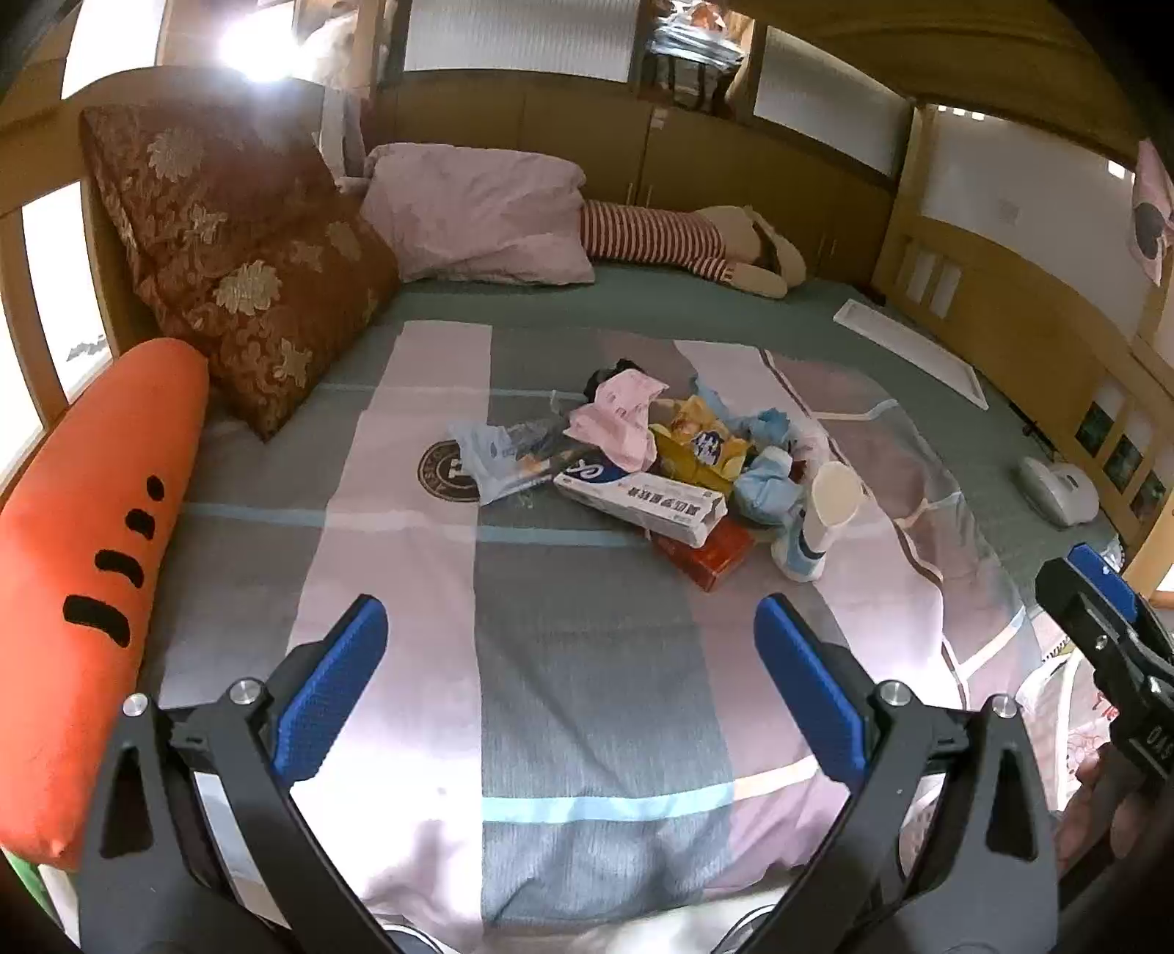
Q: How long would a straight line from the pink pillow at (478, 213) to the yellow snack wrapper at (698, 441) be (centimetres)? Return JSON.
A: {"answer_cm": 66.0}
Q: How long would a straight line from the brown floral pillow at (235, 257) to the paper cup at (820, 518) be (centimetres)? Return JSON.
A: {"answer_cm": 59.5}
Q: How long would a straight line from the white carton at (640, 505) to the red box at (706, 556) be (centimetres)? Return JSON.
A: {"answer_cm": 6.5}
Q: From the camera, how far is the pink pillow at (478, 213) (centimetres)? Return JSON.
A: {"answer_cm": 75.7}
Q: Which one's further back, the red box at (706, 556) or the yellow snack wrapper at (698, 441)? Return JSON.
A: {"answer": "yellow snack wrapper"}
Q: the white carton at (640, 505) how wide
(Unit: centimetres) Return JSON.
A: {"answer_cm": 4.0}
